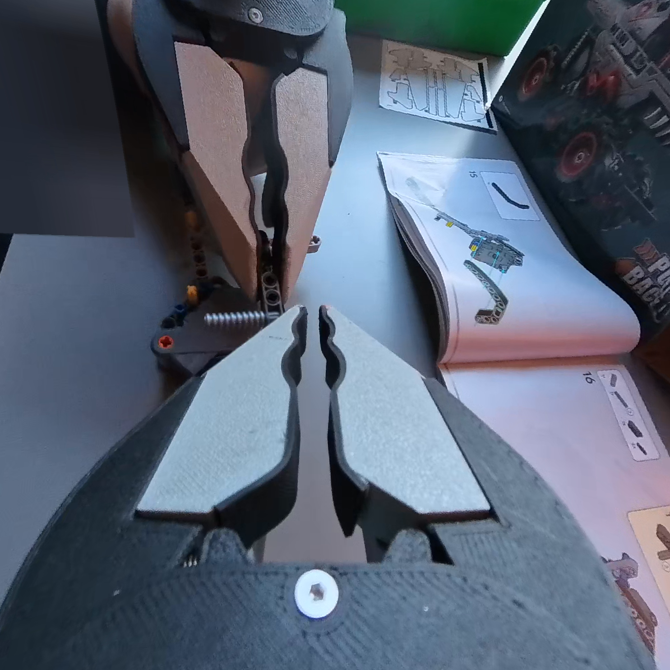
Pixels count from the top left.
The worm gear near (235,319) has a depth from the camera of 15.5 cm.
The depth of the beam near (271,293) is 15.9 cm.
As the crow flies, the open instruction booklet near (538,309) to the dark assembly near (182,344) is 19.7 cm.
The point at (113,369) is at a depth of 17.9 cm.
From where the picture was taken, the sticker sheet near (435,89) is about 36.0 cm away.
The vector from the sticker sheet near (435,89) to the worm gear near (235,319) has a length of 33.4 cm.
